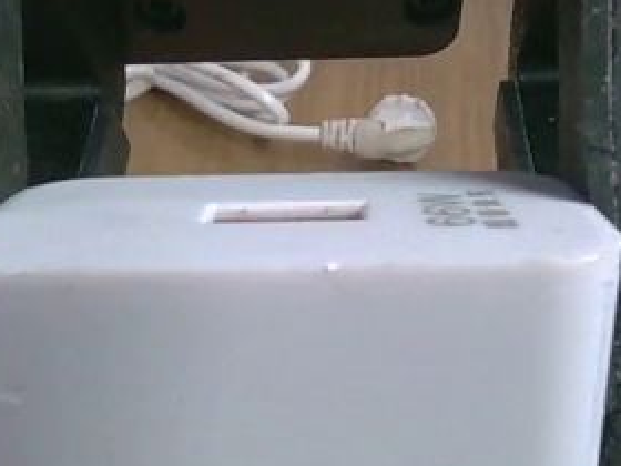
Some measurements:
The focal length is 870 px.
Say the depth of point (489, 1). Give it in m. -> 0.569 m.
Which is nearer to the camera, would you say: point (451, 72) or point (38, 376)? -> Point (38, 376).
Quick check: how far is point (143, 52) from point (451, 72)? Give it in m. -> 0.398 m.
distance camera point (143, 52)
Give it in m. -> 0.136 m.
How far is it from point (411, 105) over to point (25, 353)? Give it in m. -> 0.384 m.
